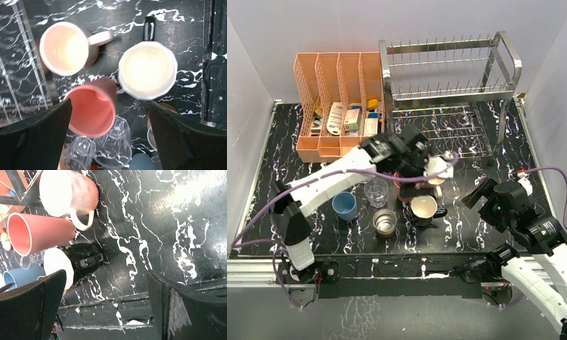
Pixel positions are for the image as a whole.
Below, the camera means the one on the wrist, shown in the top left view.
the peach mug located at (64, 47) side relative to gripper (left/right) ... Left.
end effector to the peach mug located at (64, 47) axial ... 0.156 metres.
